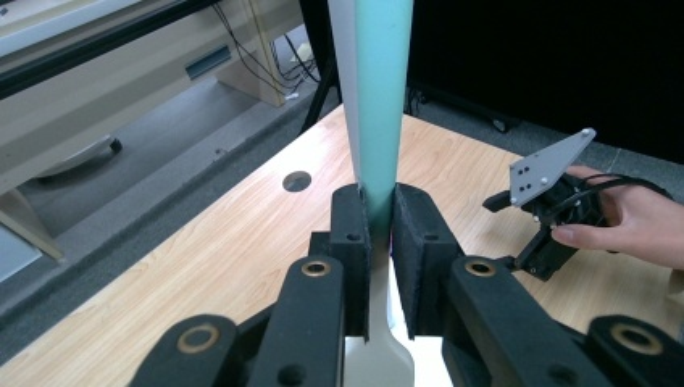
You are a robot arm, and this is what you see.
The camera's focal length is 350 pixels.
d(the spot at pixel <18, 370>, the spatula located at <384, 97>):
23.4 in.
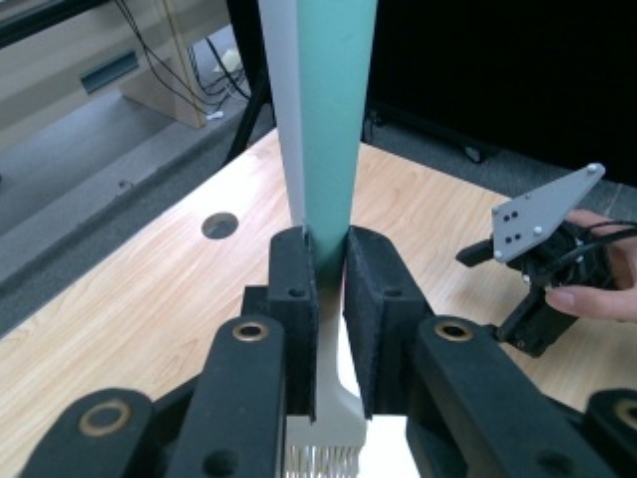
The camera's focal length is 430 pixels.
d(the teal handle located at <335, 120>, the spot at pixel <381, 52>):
62.0 in.
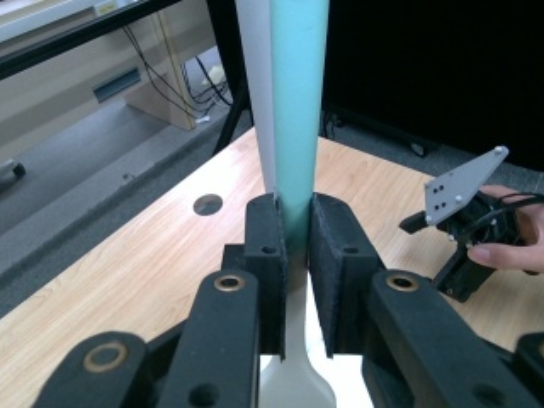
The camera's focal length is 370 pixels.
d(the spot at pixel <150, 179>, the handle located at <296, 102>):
65.8 in.
